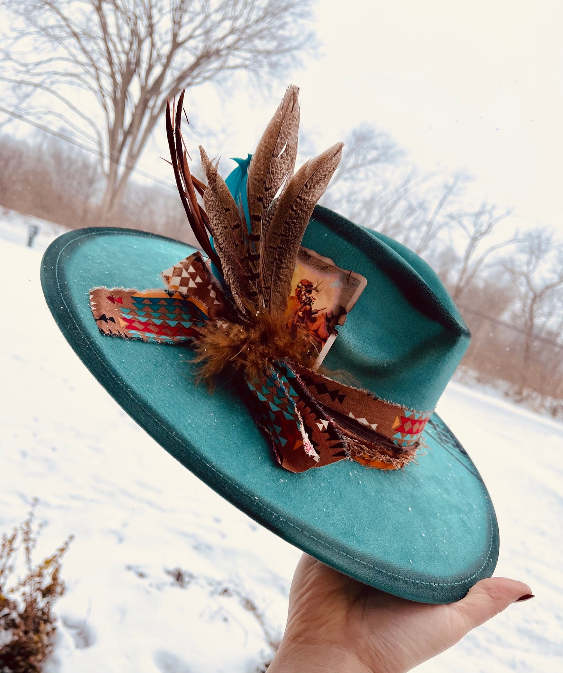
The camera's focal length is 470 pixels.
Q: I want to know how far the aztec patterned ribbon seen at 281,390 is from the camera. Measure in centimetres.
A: Roughly 31.5 centimetres from the viewpoint.
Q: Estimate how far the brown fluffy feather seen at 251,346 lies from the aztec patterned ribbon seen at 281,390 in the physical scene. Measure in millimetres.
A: It's about 37 millimetres.
